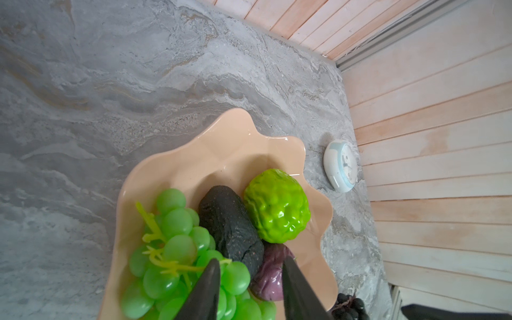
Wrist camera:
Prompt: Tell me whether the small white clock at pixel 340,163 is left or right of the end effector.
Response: right

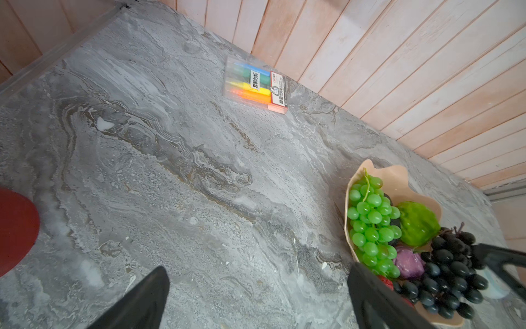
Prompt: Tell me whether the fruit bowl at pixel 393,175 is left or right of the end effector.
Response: right

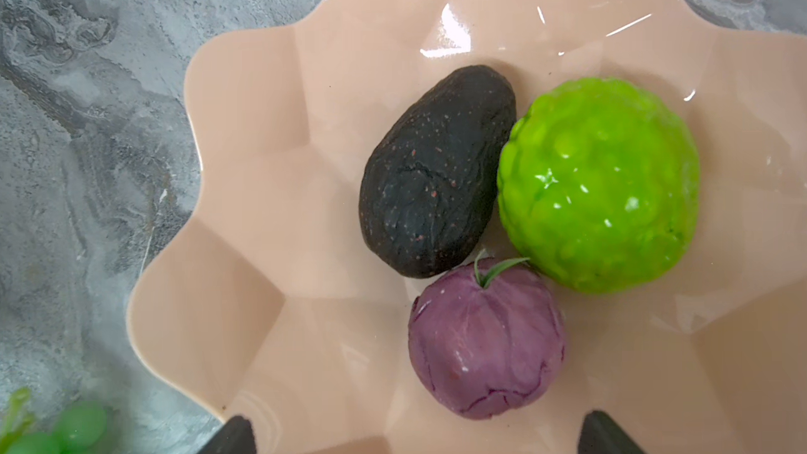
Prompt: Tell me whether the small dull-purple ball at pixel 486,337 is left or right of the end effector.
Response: right

